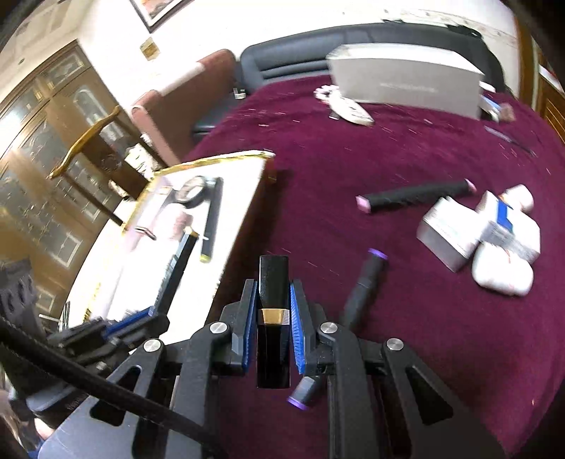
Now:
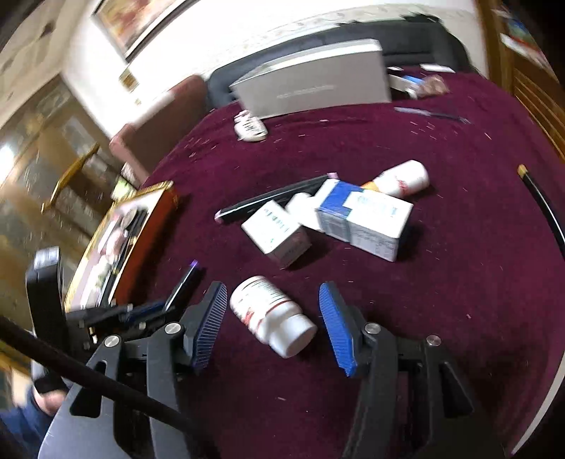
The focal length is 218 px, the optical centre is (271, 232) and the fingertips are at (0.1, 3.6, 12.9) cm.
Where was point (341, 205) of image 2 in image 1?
[506, 219]
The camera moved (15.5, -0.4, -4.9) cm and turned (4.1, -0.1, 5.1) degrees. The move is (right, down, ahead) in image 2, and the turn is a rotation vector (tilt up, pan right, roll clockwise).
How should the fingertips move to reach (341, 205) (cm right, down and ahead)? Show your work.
Same point in image 1: (506, 219)
Lens distortion: too large to triangulate
Estimated depth ≈ 16.1 cm
Right of the camera ≈ 5.4 cm
Down from the camera ≈ -2.1 cm
From the fingertips = (right, down, depth) - fingertips = (5.4, -2.1, 16.1) - (0.1, 3.6, 12.9) = (5.3, -5.7, 3.2) cm
Between the fingers? no
